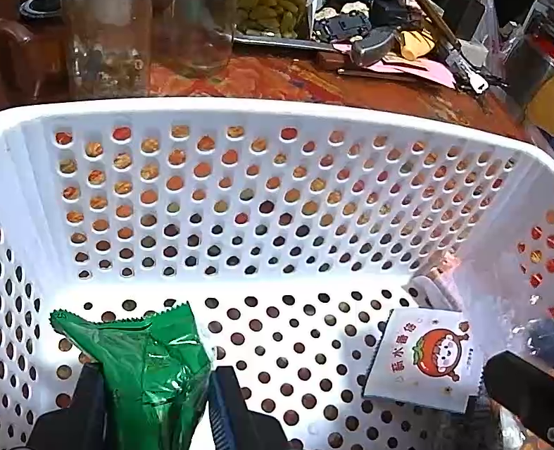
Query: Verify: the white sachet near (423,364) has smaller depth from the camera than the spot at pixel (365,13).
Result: Yes
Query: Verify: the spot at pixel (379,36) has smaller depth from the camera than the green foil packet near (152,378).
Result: No
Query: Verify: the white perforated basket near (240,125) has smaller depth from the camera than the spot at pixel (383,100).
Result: Yes
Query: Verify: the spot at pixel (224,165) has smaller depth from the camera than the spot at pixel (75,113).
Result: No
